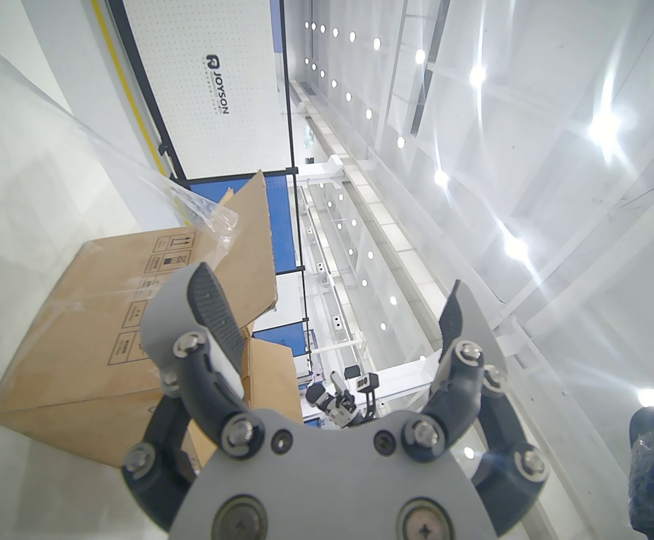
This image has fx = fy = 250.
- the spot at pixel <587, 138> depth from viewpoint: 418.6cm
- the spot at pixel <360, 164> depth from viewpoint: 1034.4cm
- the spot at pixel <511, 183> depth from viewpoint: 585.5cm
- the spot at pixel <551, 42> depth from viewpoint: 416.8cm
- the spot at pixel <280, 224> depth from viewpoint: 290.7cm
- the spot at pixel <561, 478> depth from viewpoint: 485.7cm
